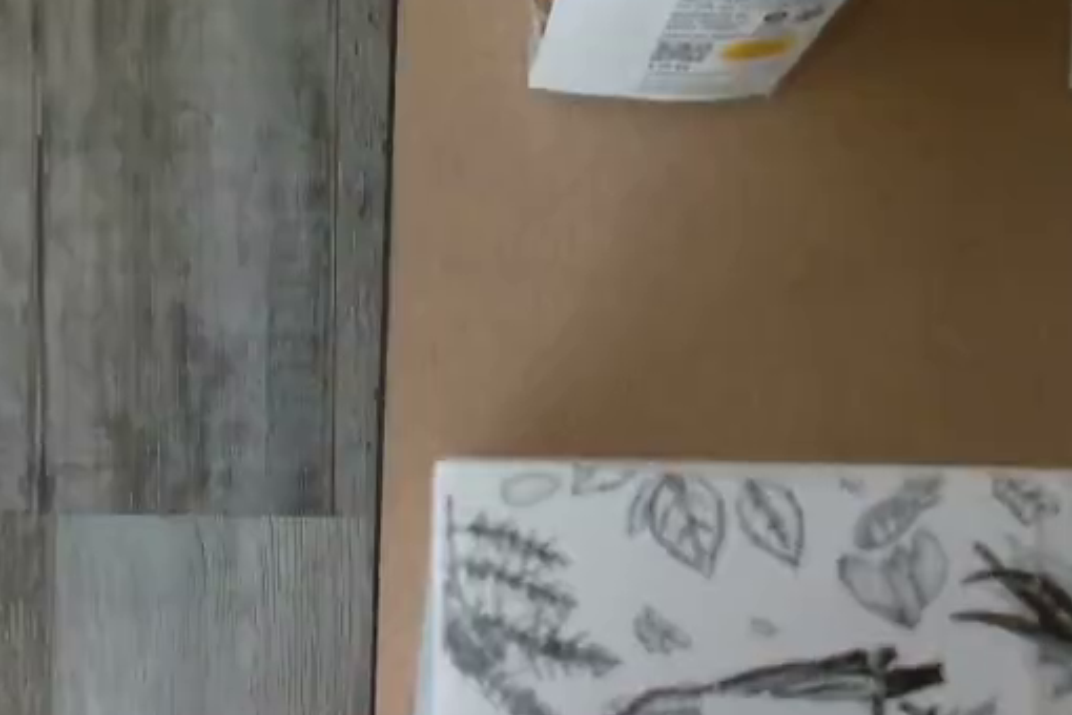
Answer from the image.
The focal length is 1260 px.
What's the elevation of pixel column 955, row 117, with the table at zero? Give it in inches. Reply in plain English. Relative to the table, the height of pixel column 955, row 117 is 0.0 inches.
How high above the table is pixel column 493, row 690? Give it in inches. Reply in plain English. Measured up from the table, pixel column 493, row 690 is at 7.2 inches.
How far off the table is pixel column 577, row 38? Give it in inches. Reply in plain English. Pixel column 577, row 38 is 1.5 inches above the table.
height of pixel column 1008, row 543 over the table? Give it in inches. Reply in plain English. Measured up from the table, pixel column 1008, row 543 is at 7.3 inches.
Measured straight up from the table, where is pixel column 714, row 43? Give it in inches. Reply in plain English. Relative to the table, the height of pixel column 714, row 43 is 1.6 inches.
